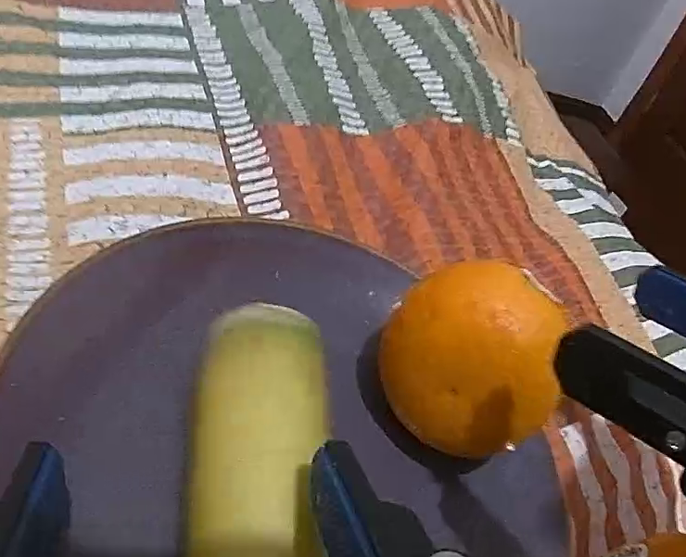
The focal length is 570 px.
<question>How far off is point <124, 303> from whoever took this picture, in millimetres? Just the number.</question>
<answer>164</answer>
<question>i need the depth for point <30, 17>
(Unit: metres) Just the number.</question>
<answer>0.260</answer>
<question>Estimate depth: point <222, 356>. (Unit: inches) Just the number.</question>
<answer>5.9</answer>
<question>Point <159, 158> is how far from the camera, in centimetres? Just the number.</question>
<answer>24.0</answer>
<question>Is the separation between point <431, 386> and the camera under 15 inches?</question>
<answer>Yes.</answer>
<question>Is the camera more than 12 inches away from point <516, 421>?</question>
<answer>No.</answer>
